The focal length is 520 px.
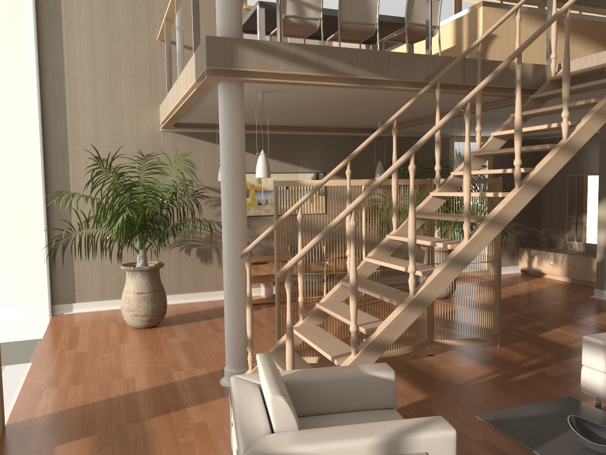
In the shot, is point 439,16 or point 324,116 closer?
point 439,16

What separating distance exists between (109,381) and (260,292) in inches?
139

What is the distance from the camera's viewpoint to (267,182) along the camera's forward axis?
7.66 metres

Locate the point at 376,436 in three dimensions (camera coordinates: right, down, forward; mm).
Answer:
(297, 843, 2114)

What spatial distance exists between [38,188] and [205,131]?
2.27 metres

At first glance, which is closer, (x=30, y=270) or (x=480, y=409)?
(x=480, y=409)

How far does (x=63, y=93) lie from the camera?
21.8 ft

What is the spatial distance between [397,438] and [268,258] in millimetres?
5306

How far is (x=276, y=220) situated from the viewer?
4.42m

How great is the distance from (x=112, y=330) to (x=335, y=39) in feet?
13.3

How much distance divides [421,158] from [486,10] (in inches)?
117

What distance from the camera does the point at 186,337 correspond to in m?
5.63

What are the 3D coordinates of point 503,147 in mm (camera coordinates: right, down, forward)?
(3501, -1387, 9146)

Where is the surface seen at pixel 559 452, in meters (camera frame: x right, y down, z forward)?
(1.23, 1.08, 2.51)

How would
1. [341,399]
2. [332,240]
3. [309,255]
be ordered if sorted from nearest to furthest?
[341,399], [309,255], [332,240]

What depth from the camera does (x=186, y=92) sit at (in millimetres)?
4790

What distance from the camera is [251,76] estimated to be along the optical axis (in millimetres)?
4021

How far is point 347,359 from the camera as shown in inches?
129

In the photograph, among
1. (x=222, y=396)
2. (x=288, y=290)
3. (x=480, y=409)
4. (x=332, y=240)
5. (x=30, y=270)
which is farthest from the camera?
(x=332, y=240)

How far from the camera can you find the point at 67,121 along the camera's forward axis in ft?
22.0

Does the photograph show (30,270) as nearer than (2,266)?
No

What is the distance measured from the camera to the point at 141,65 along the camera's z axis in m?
6.96

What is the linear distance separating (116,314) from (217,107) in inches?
117
